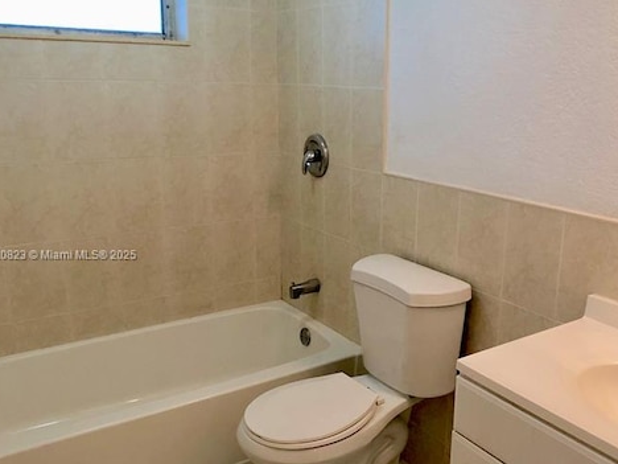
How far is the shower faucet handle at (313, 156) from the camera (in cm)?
251.4
